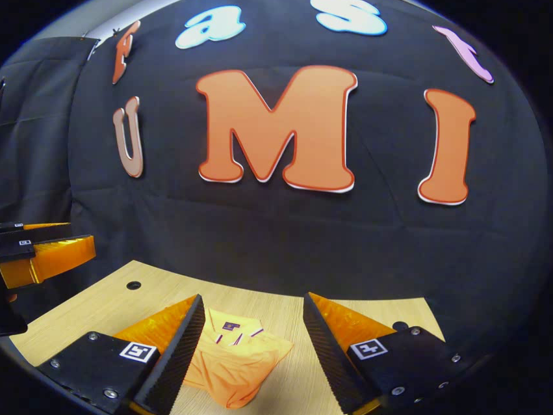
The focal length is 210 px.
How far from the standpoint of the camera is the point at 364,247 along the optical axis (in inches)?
18.37

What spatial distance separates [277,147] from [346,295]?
49.2cm

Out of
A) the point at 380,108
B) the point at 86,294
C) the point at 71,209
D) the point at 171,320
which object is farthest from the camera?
the point at 71,209

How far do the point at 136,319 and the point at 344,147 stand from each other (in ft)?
2.29

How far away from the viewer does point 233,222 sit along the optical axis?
52.3 centimetres

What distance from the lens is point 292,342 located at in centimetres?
39.1

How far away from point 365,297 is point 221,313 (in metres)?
0.41

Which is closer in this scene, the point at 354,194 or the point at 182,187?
the point at 354,194

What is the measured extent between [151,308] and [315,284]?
0.48m

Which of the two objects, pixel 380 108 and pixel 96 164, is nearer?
pixel 380 108

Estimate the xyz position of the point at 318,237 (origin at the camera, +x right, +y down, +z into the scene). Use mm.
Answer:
(101, 78, 483)

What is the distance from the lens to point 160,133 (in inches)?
19.23

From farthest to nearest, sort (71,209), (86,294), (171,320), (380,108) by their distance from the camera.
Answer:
(71,209), (86,294), (380,108), (171,320)

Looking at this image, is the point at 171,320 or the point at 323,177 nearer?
the point at 171,320

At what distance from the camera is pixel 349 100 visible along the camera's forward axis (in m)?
0.36

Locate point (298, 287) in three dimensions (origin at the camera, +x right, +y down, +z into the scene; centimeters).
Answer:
(6.9, 26.1, 56.1)

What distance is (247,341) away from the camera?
0.38 metres

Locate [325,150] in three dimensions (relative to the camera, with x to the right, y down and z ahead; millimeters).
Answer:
(104, -131, 407)

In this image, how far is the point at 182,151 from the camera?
1.603ft

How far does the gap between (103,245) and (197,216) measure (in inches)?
20.23

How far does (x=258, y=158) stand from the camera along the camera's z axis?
44.2cm

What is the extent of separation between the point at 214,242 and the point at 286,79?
1.694 ft

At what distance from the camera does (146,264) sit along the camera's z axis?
0.69 metres
